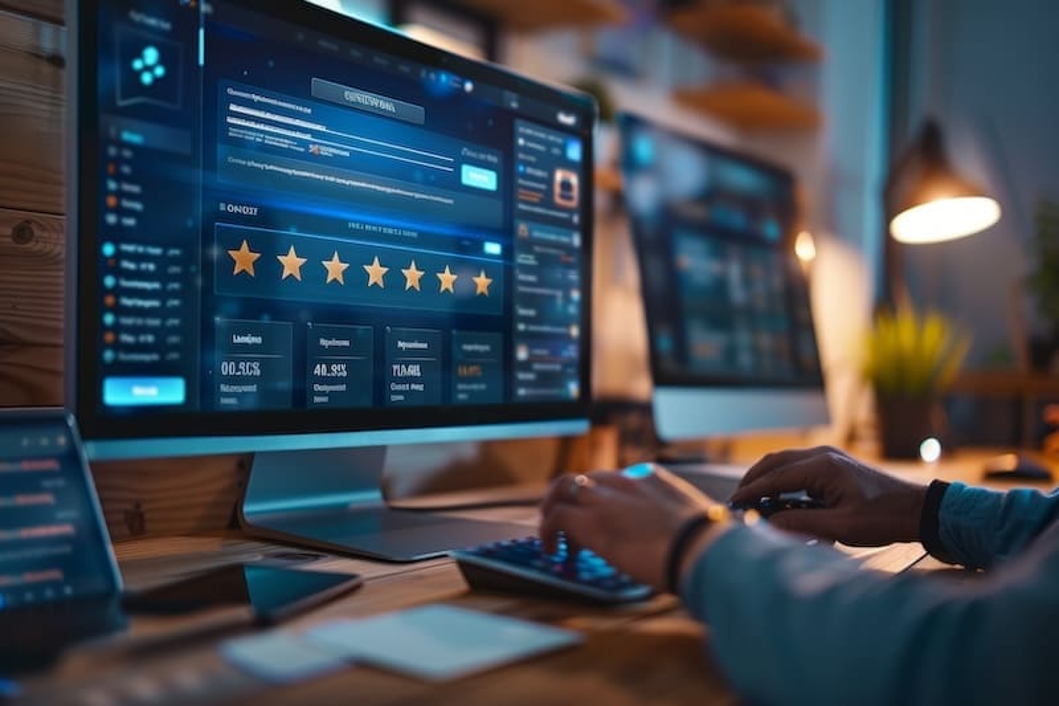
the desk lamp at 935,195 measured width - 0.5 feet.
approx. length of the smartphone at 244,591 - 0.5 feet.
the smartphone at 244,591 / the blue sticky note at 438,640 distance - 0.6 feet.
